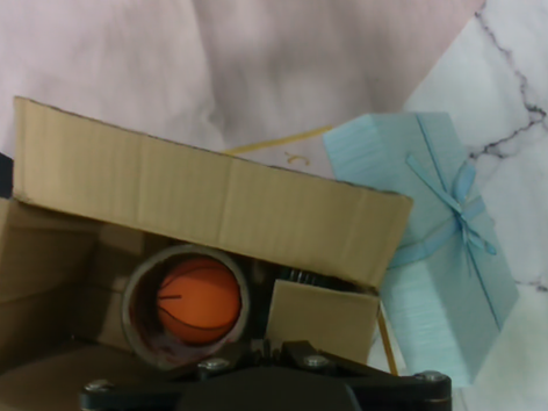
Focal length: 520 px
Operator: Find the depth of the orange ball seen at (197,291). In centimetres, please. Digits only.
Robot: 35.8
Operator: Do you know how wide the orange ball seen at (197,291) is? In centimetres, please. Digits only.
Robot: 5.7
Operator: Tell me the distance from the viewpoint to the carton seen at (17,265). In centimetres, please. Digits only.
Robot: 30.2
